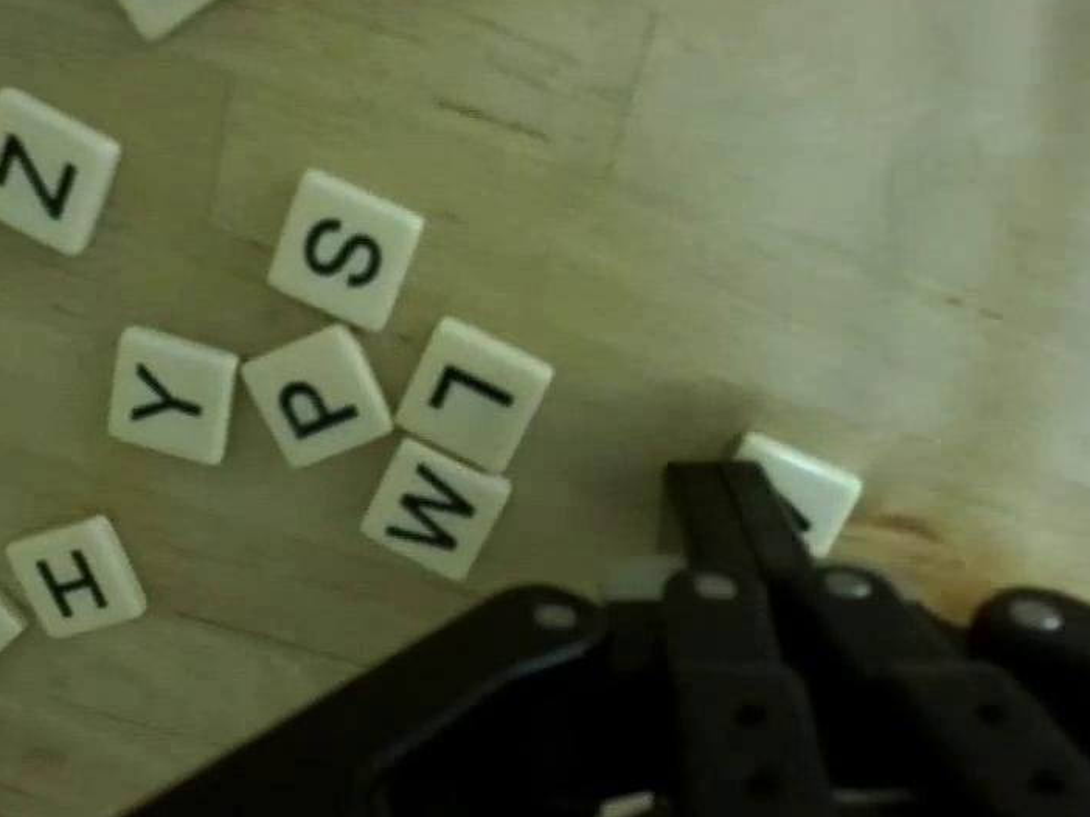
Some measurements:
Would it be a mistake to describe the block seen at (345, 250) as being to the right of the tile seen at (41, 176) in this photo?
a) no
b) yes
a) no
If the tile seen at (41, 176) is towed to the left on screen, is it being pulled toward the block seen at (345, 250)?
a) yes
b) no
b) no
